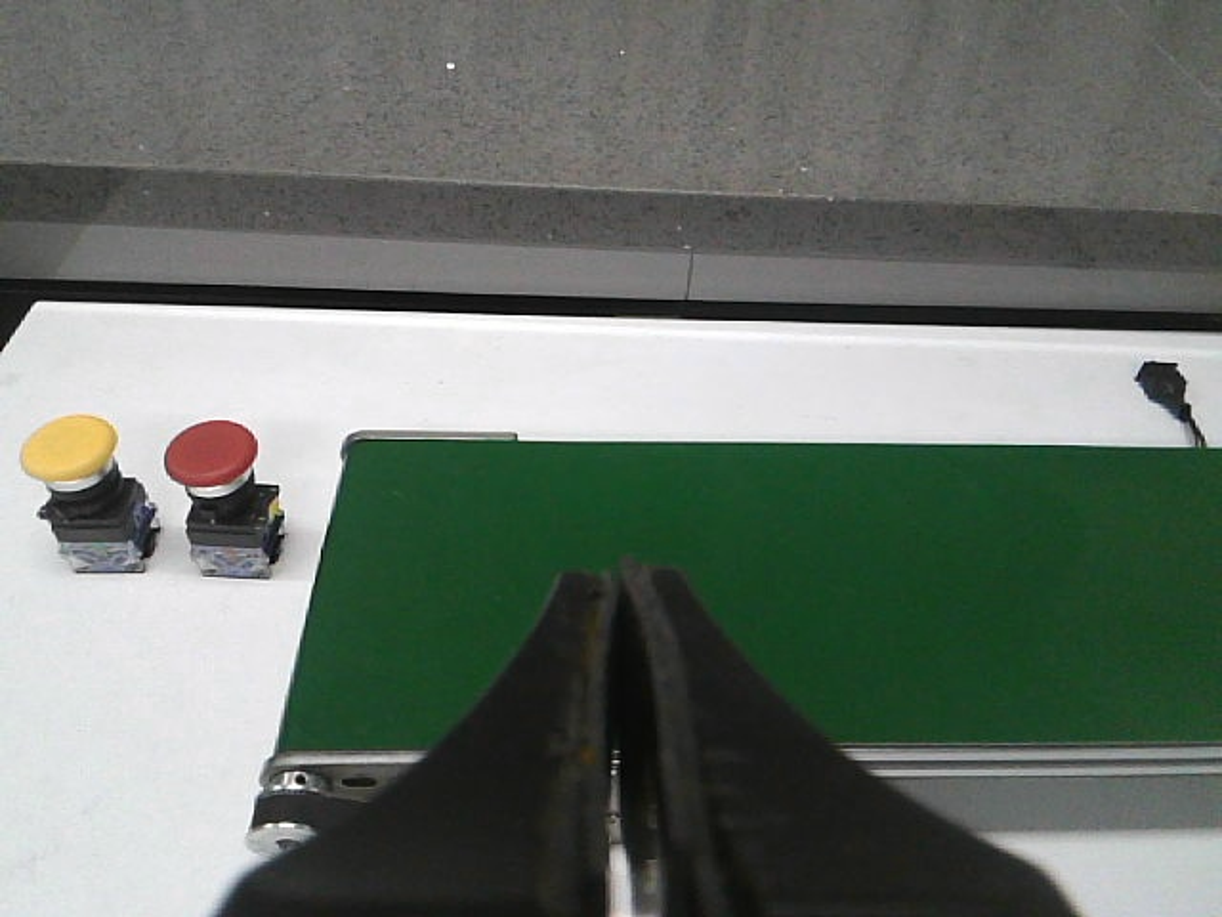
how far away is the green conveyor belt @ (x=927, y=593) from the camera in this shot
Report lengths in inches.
15.1in

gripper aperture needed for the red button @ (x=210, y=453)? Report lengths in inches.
1.5in

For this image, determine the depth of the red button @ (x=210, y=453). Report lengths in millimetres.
411mm

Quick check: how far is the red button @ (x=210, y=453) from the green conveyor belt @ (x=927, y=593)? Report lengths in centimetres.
30.9cm

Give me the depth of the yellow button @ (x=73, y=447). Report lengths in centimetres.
40.9cm

